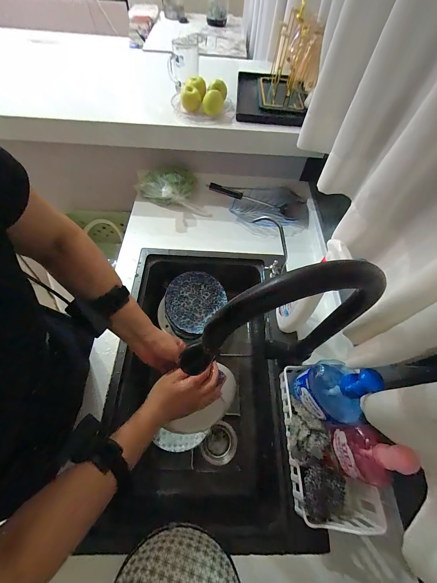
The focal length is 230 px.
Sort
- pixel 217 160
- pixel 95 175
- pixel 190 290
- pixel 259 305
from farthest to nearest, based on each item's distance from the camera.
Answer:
pixel 95 175, pixel 217 160, pixel 190 290, pixel 259 305

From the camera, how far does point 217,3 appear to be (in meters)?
1.291

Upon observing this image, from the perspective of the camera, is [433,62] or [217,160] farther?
[217,160]

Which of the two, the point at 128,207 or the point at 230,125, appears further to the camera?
the point at 128,207

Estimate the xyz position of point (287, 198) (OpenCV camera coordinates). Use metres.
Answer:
(0.247, -0.332, 0.843)

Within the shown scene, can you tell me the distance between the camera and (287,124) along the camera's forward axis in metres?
0.720

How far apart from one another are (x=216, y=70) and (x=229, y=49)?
0.570 meters

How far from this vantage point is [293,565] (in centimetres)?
41.5

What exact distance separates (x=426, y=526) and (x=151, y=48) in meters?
2.139

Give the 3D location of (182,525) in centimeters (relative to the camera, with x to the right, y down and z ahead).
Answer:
(-6.1, 39.4, 39.6)

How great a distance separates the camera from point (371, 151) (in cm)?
48.4

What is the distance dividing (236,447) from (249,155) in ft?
2.920

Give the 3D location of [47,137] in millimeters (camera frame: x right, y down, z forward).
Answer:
(-549, -492, 753)

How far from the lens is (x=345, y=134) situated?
0.479 metres

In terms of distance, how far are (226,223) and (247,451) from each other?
0.701m

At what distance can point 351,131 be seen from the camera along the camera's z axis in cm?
47.5

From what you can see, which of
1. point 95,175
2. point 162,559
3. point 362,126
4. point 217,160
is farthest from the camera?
point 95,175

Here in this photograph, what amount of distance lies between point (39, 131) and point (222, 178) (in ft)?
1.982

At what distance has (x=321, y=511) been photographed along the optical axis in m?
0.407

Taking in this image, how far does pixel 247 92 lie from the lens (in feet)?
2.824

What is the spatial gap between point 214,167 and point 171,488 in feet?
3.234

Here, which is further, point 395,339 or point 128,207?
point 128,207

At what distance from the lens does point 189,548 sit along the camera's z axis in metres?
0.400
